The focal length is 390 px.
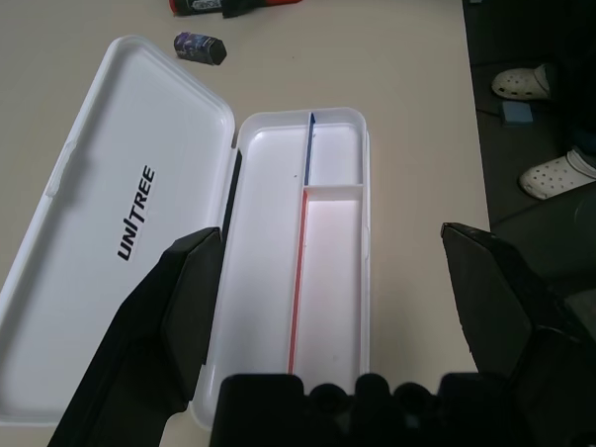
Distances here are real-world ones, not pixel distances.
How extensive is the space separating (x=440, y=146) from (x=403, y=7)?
0.150 metres

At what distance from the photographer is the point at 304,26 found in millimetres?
331

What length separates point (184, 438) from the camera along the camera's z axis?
189 millimetres

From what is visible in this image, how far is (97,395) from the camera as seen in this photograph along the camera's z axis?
0.219ft

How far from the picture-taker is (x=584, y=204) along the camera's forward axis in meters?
0.343

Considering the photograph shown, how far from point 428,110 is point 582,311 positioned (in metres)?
0.834

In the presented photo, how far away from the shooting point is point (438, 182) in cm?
24.4

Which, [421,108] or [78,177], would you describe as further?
[421,108]

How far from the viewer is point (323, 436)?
6.1 cm

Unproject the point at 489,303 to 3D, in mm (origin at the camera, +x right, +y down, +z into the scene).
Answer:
(47, 19, 95)

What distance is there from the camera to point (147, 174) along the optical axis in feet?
0.674

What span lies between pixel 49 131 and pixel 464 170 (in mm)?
303

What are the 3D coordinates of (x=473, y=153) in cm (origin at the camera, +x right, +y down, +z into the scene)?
(11.4, -4.5, 25.1)

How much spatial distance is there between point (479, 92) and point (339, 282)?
1145mm

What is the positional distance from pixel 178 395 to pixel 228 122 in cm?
20.8

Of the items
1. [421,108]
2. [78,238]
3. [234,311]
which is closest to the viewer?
[78,238]

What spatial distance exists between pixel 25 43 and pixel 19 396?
0.353 metres

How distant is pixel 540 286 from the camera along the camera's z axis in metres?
0.086

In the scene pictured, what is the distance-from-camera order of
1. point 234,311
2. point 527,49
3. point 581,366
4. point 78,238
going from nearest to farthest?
point 581,366
point 78,238
point 234,311
point 527,49

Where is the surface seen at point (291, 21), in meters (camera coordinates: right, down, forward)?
(-0.006, -0.174, 0.336)

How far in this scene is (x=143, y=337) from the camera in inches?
3.03

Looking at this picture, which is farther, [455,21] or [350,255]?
[455,21]

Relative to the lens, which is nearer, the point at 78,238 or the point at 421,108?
the point at 78,238
